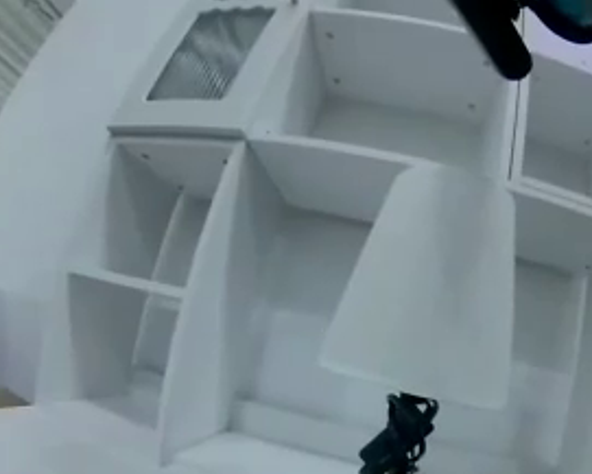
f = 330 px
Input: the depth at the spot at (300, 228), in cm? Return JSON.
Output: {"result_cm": 73.1}
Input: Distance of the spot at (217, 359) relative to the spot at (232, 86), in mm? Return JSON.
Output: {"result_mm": 448}
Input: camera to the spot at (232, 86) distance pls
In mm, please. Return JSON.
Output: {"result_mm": 568}
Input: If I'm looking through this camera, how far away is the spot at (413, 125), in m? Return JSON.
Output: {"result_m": 0.762}
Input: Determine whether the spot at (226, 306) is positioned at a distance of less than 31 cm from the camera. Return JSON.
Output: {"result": false}
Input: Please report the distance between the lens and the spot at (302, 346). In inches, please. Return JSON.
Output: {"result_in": 25.4}
